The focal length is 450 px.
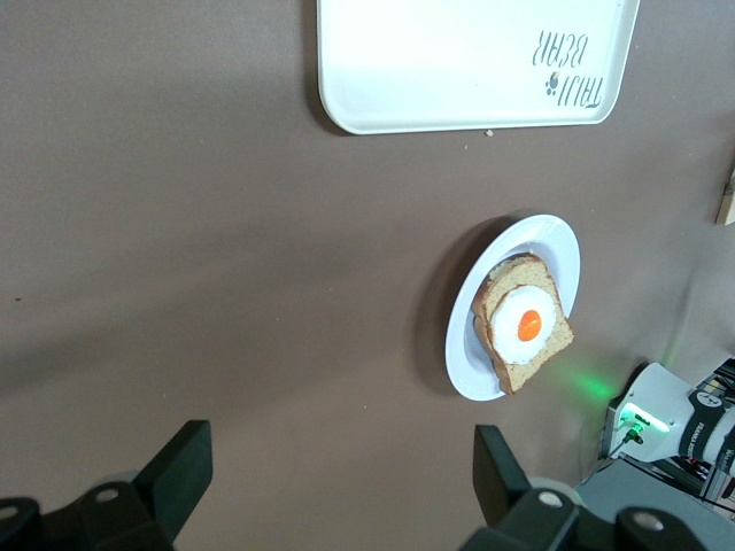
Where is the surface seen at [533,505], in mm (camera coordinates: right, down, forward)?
(38, 53, 103)

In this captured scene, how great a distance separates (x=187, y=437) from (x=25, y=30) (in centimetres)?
21.7

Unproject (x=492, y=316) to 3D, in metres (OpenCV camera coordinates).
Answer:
(0.128, 0.038, 0.472)

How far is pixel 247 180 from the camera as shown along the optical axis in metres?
0.302

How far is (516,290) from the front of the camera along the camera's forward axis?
0.478 m

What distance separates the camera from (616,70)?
0.490 metres

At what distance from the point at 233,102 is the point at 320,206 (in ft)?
0.314

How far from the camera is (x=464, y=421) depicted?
1.856 feet

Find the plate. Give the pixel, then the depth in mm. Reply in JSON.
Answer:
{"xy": [465, 356], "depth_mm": 470}

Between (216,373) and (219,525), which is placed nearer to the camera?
(216,373)

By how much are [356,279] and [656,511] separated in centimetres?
30.2

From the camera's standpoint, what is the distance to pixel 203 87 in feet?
0.875

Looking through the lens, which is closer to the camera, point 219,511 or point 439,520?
point 219,511

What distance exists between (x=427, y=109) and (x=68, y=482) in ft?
1.249

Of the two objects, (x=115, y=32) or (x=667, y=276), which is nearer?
(x=115, y=32)

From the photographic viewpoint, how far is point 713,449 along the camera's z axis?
757 mm

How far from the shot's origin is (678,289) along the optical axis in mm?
852

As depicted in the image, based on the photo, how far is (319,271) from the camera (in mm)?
360
